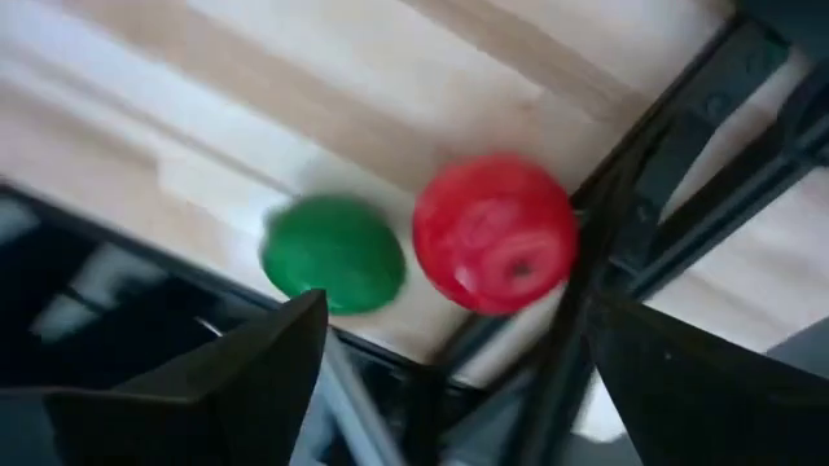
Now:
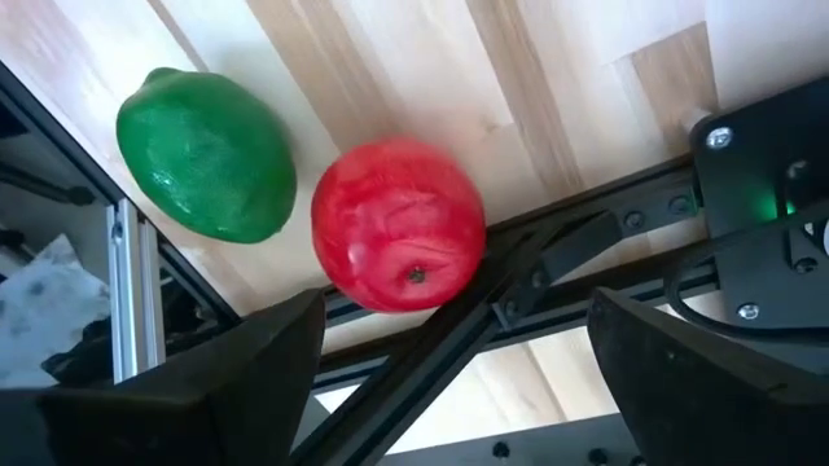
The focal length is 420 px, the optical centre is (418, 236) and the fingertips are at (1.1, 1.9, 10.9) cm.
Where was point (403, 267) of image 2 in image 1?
[505, 267]
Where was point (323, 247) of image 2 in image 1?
[437, 283]
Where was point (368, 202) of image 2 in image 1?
[451, 230]
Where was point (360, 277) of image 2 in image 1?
[477, 293]
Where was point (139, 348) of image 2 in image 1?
[362, 421]
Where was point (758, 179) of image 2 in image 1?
out of view
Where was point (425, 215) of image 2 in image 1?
[500, 217]
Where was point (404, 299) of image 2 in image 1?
[522, 293]
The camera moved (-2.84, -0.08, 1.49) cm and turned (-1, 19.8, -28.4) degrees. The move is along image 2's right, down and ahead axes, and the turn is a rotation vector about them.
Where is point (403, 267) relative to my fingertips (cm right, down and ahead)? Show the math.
In image 1: (505, 267)
Lens distortion: small
Without the rotation = (505, 267) rotated by (1, -19.8, 28.4) degrees = (341, 262)
Disparity in x = 341 - 403 = -62 px
Pixels from centre = 341 - 418 = -77 px
Depth = (focal length * move right - pixels from centre * move ahead) / disparity = (420 * (-2.84) - (-77) * 1.49) / (-62) = (-1192.8 - (-114.73)) / (-62) = -1078.07 / (-62) = 17.4 cm
Right of the camera = (x - centre x) * depth / focal length = (403 - 418) * 17.4 / 420 = -0.6 cm
Down from the camera = (y - centre y) * depth / focal length = (267 - 236) * 17.4 / 420 = 1.3 cm
Offset = (right, down, depth) - fingertips = (-0.6, 1.3, 17.4) - (1.1, 1.9, 10.9) = (-1.7, -0.6, 6.5) cm
Between the fingers? no
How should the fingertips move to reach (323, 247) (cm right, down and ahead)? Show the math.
In image 1: (437, 283)
Lens distortion: small
Without the rotation = (437, 283) rotated by (1, -19.8, 28.4) degrees = (269, 245)
Disparity in x = 269 - 323 = -54 px
Pixels from centre = 269 - 418 = -149 px
Depth = (focal length * move right - pixels from centre * move ahead) / disparity = (420 * (-2.84) - (-149) * 1.49) / (-54) = (-1192.8 - (-222.01)) / (-54) = -970.79 / (-54) = 18.0 cm
Right of the camera = (x - centre x) * depth / focal length = (323 - 418) * 18.0 / 420 = -4.1 cm
Down from the camera = (y - centre y) * depth / focal length = (247 - 236) * 18.0 / 420 = 0.5 cm
Offset = (right, down, depth) - fingertips = (-4.1, 0.5, 18.0) - (1.1, 1.9, 10.9) = (-5.2, -1.4, 7.1) cm
Between the fingers? no
